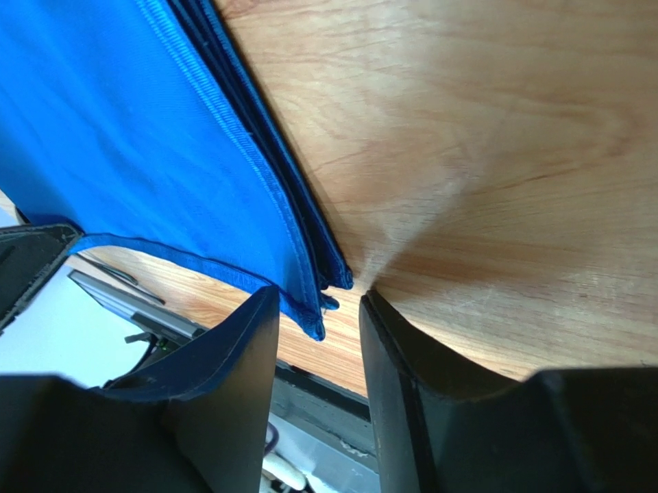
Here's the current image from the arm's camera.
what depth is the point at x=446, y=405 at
approximately 5.3 centimeters
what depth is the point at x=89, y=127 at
approximately 16.2 centimeters
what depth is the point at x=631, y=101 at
approximately 6.0 centimeters
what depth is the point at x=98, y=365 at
approximately 72.6 centimeters
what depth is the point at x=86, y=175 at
approximately 20.5 centimeters
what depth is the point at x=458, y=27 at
approximately 6.6 centimeters
